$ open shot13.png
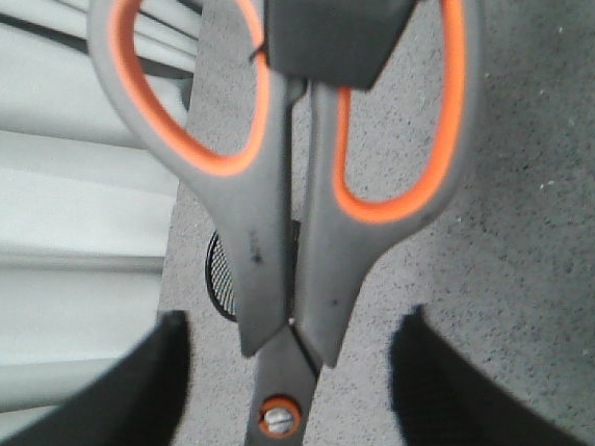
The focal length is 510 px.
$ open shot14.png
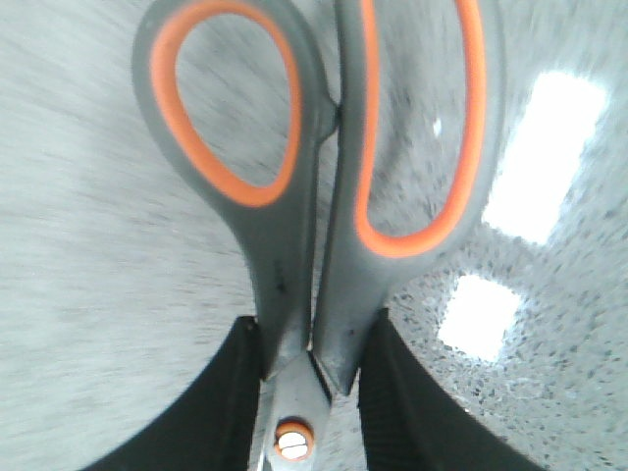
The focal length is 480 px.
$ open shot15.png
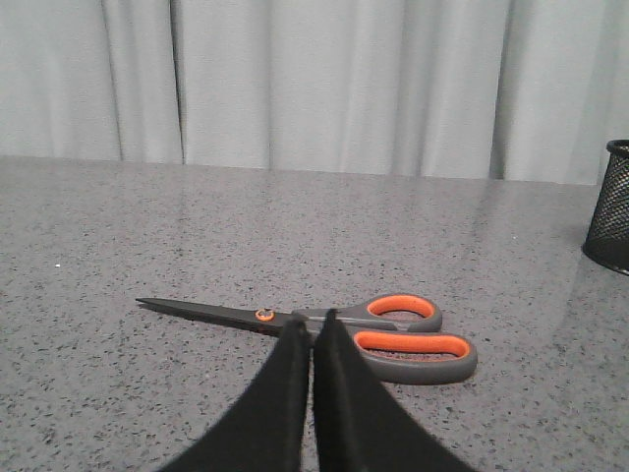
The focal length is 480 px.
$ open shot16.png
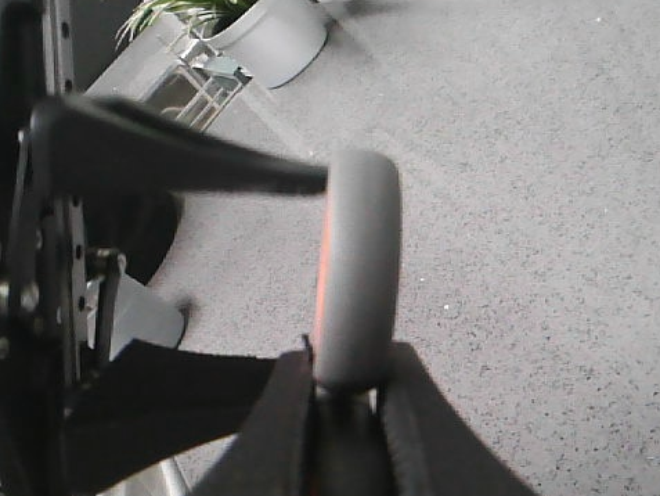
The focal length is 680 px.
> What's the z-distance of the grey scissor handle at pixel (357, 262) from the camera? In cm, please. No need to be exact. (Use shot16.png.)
9 centimetres
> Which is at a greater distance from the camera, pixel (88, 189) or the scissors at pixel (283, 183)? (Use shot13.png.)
pixel (88, 189)
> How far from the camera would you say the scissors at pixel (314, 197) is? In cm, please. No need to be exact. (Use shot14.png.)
10 centimetres
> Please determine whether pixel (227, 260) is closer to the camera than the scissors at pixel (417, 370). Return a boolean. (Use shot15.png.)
false
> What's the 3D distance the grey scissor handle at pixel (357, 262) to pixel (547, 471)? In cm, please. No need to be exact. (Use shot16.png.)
36 centimetres
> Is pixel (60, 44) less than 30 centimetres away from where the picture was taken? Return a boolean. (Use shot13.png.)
false
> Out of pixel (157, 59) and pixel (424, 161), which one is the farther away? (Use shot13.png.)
pixel (157, 59)
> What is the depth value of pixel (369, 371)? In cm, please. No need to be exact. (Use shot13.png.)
40 centimetres
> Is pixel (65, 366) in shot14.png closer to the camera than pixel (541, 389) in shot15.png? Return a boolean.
true
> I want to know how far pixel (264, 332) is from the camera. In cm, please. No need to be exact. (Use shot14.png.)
11 centimetres
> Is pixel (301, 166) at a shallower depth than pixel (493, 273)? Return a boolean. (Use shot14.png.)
true
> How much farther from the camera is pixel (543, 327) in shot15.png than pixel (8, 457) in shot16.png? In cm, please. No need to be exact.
12 centimetres
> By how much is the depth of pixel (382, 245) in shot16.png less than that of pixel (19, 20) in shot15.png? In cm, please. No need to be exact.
42 centimetres
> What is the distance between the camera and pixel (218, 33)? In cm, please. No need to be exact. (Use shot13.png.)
61 centimetres
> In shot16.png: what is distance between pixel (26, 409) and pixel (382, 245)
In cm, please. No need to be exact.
14 centimetres
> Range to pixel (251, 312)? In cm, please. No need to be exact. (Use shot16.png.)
75 centimetres
